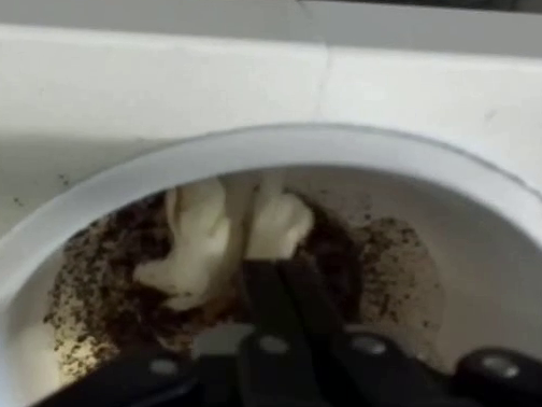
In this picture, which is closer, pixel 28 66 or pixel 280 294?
pixel 280 294

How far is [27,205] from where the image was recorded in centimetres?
19.6

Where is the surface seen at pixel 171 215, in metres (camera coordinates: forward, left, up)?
(0.200, 0.025, -0.003)

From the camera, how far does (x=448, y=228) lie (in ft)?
0.65

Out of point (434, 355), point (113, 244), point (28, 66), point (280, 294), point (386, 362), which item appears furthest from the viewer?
point (434, 355)

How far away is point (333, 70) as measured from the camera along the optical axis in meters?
0.20

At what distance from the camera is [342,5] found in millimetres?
216

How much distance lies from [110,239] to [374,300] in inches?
3.06

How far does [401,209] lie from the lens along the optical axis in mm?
208

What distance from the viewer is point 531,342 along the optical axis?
0.645ft

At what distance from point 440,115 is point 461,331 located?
0.06 m

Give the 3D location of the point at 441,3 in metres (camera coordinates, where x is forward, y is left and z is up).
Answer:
(0.534, -0.104, 0.126)

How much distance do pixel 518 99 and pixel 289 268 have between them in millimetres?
80

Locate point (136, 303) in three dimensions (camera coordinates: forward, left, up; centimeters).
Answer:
(21.6, 3.8, -2.8)

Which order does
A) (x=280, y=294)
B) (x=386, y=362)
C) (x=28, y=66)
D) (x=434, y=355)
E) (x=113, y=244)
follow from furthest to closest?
1. (x=434, y=355)
2. (x=113, y=244)
3. (x=28, y=66)
4. (x=280, y=294)
5. (x=386, y=362)

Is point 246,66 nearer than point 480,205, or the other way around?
point 480,205

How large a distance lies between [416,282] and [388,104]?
0.165 ft

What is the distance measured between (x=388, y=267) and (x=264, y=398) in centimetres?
12.1

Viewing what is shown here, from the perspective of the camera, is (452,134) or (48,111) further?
(452,134)

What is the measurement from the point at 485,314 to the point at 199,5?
0.10m

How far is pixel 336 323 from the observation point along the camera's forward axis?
5.63 inches

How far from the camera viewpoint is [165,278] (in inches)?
8.11

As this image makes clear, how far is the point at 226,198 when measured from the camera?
0.20 metres
